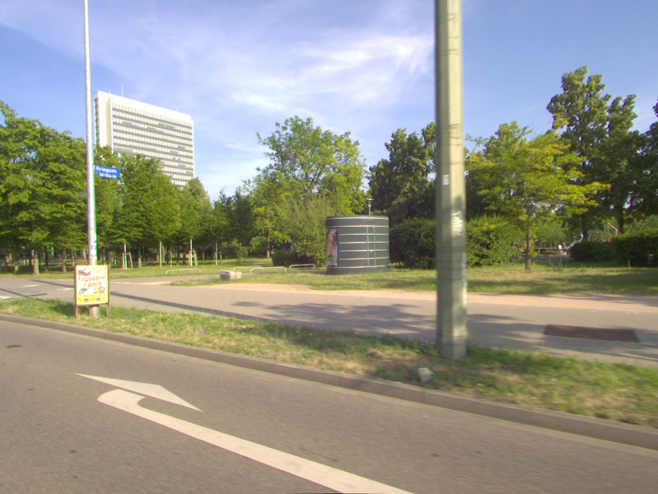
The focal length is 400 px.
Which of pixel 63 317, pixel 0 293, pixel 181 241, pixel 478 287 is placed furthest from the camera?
pixel 181 241

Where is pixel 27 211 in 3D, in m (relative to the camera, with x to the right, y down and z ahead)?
(-17.52, -1.98, 23.70)

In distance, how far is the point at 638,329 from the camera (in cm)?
657

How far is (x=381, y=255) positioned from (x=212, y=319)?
40.3ft

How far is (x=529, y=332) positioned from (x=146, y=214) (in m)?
31.6

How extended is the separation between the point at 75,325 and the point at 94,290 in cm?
148

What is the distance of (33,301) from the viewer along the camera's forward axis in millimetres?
12068

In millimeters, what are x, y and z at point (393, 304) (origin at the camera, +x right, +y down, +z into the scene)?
(1588, 1340, 9808)

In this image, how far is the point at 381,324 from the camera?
7.61 meters

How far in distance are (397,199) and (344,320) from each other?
128 ft

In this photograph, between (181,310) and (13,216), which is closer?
(181,310)

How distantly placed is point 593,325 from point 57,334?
9716 mm

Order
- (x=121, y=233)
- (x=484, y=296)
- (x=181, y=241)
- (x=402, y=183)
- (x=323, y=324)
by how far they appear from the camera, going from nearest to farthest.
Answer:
(x=323, y=324) → (x=484, y=296) → (x=121, y=233) → (x=181, y=241) → (x=402, y=183)

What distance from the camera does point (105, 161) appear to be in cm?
2820

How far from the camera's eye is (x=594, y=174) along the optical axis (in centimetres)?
2974

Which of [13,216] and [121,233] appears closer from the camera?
[13,216]

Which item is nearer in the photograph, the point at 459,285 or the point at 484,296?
the point at 459,285

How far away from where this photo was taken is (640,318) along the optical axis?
7.38 metres

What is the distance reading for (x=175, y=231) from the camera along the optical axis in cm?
3378

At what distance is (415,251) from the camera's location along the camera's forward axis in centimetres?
2212

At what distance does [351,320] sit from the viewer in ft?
26.2

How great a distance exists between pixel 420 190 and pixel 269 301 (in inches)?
1291

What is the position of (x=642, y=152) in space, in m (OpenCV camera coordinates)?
(24.25, -7.00, 31.02)
